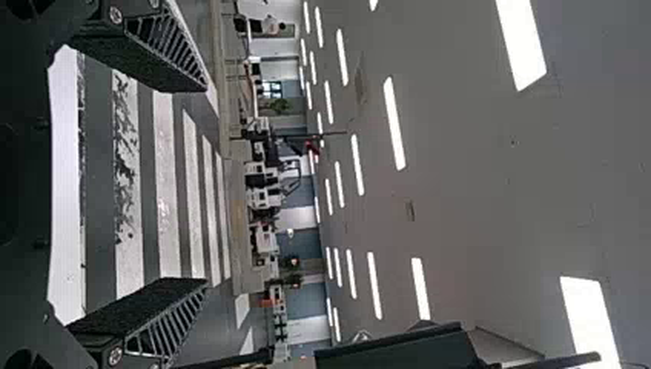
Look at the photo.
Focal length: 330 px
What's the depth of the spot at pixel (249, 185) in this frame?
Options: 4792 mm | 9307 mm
9307 mm
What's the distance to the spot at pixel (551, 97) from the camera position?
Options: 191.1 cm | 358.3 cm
191.1 cm
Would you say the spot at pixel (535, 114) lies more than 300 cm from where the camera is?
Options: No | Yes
No
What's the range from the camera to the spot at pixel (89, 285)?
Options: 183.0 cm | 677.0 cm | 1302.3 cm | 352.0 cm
183.0 cm
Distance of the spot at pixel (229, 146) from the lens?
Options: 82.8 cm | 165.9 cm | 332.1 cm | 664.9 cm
664.9 cm
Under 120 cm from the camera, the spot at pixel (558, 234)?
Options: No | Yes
No
